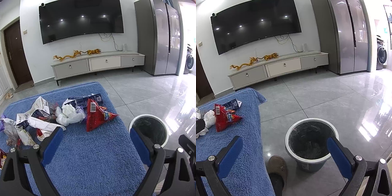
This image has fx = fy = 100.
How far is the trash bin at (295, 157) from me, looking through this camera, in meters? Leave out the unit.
0.348
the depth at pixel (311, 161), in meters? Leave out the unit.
0.323
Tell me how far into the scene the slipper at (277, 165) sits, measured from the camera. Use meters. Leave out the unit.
0.490
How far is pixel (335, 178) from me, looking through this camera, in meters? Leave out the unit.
0.425
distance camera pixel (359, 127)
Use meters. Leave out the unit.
0.726
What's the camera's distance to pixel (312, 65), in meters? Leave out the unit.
1.791
